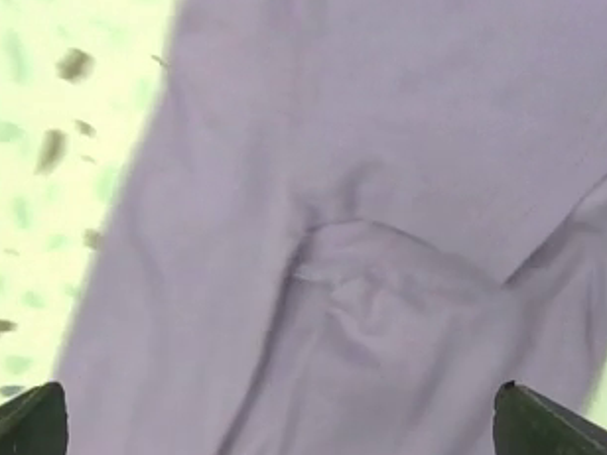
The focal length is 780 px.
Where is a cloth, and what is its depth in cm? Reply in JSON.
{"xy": [473, 54], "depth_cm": 31.6}
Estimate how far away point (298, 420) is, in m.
0.34
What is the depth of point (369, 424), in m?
0.33
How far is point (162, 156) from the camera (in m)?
0.37
